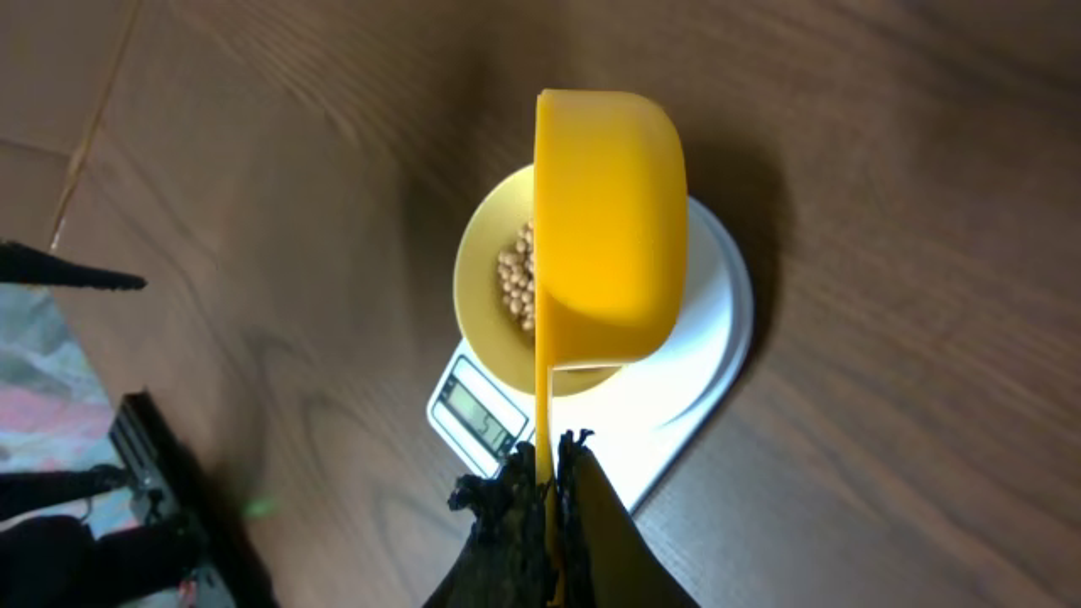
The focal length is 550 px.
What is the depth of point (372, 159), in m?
0.456
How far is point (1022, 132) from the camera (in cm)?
24.4
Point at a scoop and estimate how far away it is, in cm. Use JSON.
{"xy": [610, 179], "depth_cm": 10.2}
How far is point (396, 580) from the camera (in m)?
0.414
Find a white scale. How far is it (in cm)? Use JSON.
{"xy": [644, 411], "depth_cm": 28.7}
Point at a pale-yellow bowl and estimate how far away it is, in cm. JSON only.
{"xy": [500, 345], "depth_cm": 29.9}
